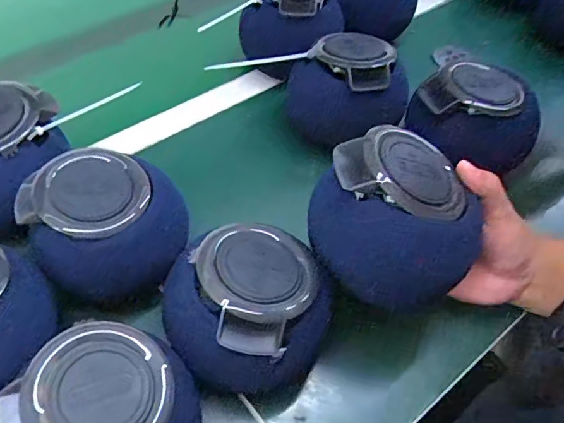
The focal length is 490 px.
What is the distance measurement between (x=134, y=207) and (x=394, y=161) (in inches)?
8.43

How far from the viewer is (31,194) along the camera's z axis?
381mm

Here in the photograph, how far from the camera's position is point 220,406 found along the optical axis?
39.6cm

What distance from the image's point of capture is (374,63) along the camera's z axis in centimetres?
53.0

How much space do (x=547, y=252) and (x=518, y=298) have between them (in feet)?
0.158

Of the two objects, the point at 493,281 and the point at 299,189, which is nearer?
the point at 493,281

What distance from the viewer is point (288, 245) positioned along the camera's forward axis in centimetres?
38.8

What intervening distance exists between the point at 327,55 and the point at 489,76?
16.9 cm

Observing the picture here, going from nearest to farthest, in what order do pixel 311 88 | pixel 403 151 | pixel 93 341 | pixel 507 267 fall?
pixel 93 341 → pixel 403 151 → pixel 507 267 → pixel 311 88

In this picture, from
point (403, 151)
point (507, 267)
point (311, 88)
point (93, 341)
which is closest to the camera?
point (93, 341)

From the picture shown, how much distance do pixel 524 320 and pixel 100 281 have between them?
38.0cm

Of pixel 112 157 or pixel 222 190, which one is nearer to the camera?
pixel 112 157

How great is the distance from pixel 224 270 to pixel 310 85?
0.282 meters

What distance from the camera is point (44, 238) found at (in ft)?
1.351

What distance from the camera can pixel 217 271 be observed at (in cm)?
34.9

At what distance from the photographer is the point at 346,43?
1.769 feet

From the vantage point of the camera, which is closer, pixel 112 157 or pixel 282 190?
pixel 112 157

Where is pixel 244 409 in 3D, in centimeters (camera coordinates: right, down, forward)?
(-3.1, 16.2, 39.9)

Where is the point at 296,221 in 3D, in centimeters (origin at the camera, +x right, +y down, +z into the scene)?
(1.7, 1.2, 60.9)

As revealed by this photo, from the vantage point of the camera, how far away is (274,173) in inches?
23.81

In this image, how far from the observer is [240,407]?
1.309 feet

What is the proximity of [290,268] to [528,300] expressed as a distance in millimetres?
227

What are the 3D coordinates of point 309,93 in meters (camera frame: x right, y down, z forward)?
(0.030, -0.134, 0.561)
